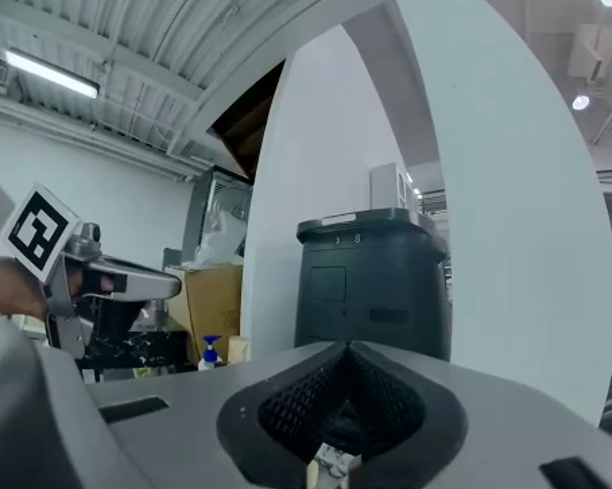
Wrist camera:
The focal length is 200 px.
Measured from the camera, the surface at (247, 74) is 143 cm away.
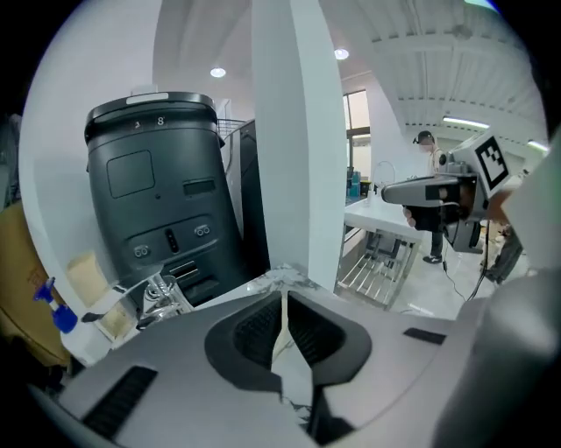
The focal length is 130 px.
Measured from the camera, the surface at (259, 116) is 36 cm away.
